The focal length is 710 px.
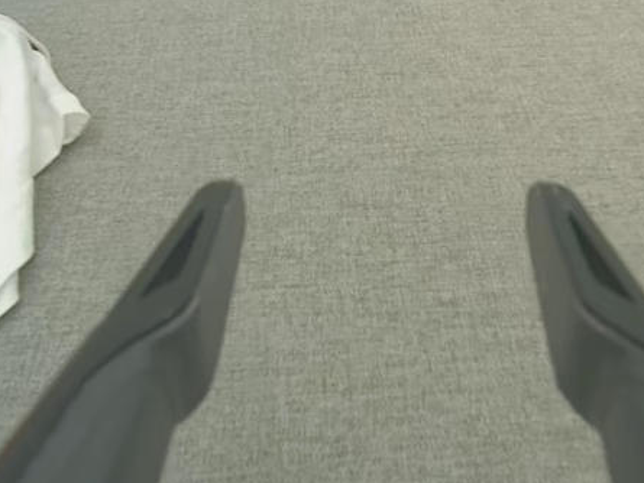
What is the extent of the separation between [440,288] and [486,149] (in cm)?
5.9

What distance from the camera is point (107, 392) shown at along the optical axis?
0.073 metres

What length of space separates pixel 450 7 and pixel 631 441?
0.253m

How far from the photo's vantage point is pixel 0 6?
0.323 metres

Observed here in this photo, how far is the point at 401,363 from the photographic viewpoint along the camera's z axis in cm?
18.1

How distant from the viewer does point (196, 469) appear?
0.553 ft

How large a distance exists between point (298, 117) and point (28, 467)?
191 mm

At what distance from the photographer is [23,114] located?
0.221 metres

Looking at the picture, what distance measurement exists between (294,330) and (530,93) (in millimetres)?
127

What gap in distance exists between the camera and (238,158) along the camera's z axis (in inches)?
9.21

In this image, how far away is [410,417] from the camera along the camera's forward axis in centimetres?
17.3

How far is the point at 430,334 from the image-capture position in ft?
0.611

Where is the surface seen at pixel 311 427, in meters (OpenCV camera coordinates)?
(-0.002, 0.044, 0.173)

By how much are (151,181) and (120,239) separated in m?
0.024

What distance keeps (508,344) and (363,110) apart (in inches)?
4.01

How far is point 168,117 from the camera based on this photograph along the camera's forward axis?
0.250m

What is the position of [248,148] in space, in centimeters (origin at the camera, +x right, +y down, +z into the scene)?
(-2.4, -3.2, 23.7)

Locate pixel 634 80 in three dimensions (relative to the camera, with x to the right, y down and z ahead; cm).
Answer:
(11.6, -6.0, 25.1)
